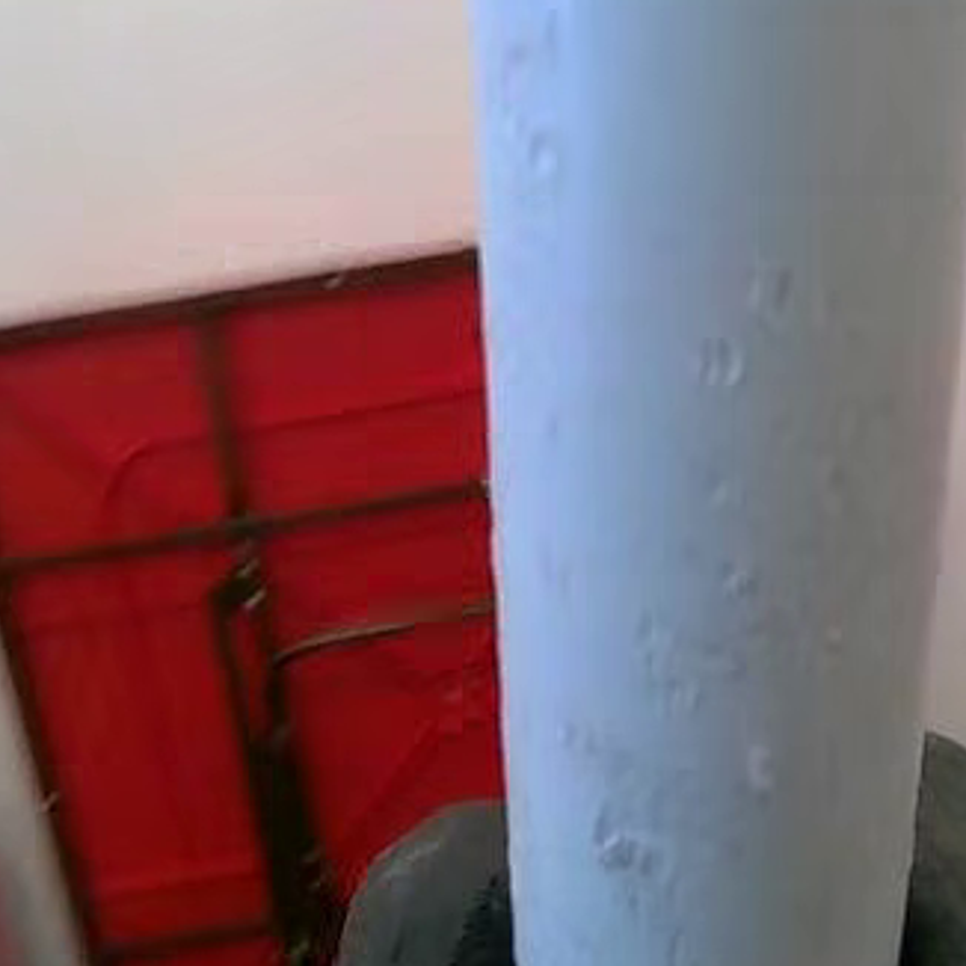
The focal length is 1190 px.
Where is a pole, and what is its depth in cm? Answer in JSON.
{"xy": [730, 7], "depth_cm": 5.7}
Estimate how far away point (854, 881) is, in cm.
6.2
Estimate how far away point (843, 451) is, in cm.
6.1
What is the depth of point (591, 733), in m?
0.060
